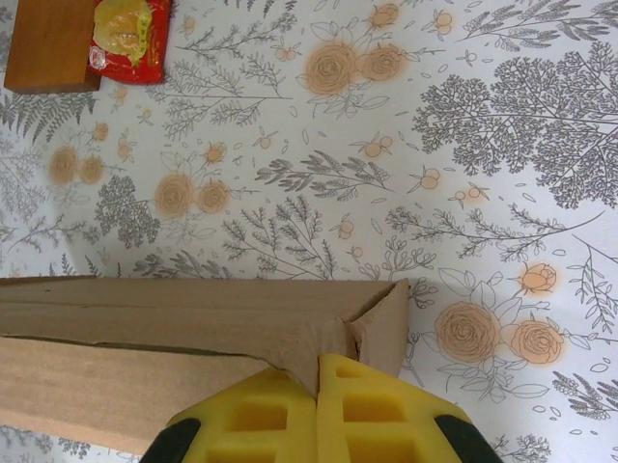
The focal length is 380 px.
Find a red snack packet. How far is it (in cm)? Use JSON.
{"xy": [129, 36], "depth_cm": 35.1}
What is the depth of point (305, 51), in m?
0.307
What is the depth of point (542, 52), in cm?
24.9
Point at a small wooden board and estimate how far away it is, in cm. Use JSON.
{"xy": [52, 34], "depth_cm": 38.6}
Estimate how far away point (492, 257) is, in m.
0.246
